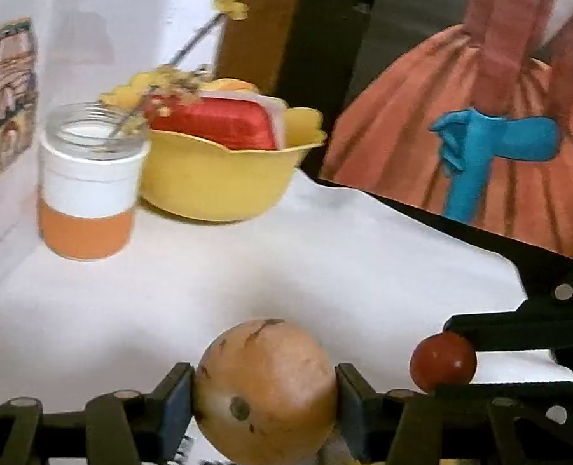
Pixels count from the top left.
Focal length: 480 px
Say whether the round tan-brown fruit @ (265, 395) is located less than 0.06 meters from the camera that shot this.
No
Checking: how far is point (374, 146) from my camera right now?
81.6 centimeters
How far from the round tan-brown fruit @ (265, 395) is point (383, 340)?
26.3 centimeters
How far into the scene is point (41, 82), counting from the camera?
29.7 centimeters
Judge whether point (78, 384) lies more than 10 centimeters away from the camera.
Yes
